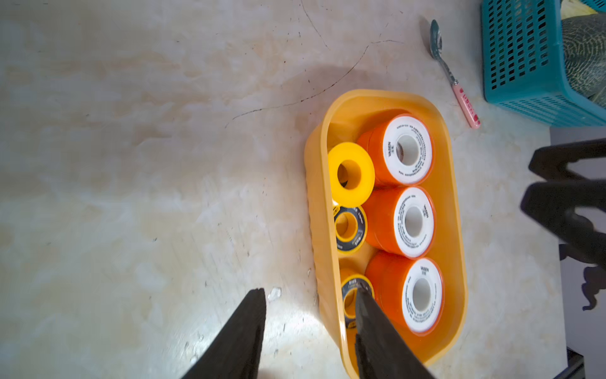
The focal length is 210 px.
Prompt: After applying np.flipud to the image, which would appear lower, the pink-handled spoon seen at (454,78) or the yellow roll seen at (351,173)?
Response: the pink-handled spoon

Prompt: A person faces the camera. To push the pink-handled spoon seen at (454,78) toward the yellow roll seen at (351,173), which way should they slide it, their left or right?
Response: right

Prompt: If this photo were converted to a disparity image with closer points shown lighter, which would be lighter, the yellow roll seen at (351,173) or the pink-handled spoon seen at (454,78)?
Response: the yellow roll

Prompt: After rotating the image 360 degrees, is the yellow roll seen at (351,173) on the left or right of the pink-handled spoon seen at (454,78)?
Response: left

Prompt: If you scatter-plot the objects' pixel coordinates on matplotlib's default y-up axes without inverting them, which of the pink-handled spoon seen at (454,78) or the yellow roll seen at (351,173) is plotted higher?
Response: the yellow roll

Prompt: Assuming identical actual sizes, which would cover more pixels: the yellow roll seen at (351,173) or the pink-handled spoon seen at (454,78)?
Response: the yellow roll

